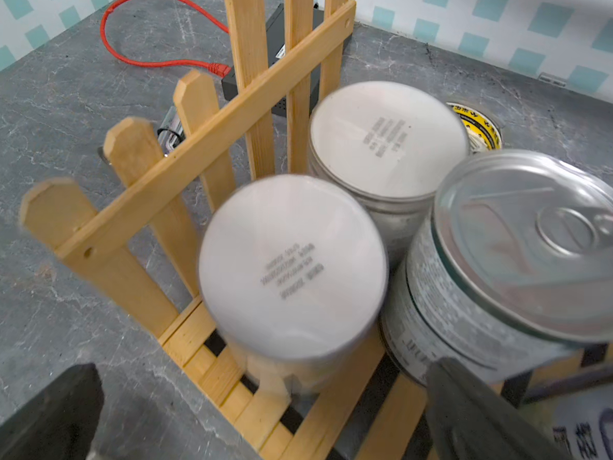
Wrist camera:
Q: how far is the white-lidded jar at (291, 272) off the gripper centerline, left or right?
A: right by 1.2 centimeters
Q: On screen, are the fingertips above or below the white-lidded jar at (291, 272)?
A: below
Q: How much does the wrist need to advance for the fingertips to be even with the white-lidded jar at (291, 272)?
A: about 6.0 centimeters
